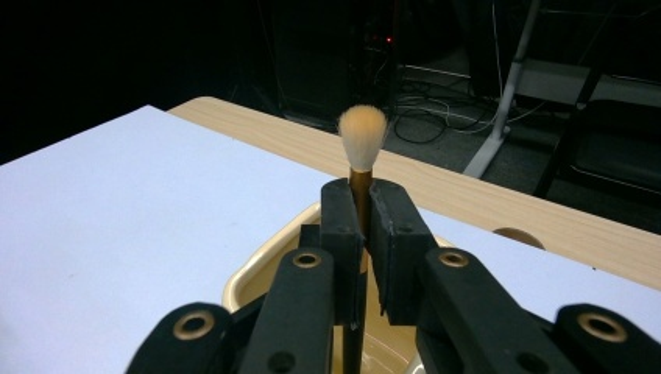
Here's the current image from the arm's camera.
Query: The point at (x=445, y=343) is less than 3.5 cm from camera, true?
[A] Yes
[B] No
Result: [B]
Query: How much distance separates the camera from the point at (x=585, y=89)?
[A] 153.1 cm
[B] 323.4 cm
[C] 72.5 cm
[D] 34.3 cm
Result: [C]
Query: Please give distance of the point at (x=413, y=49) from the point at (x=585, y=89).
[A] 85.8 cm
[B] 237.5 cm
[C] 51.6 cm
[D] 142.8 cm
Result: [D]
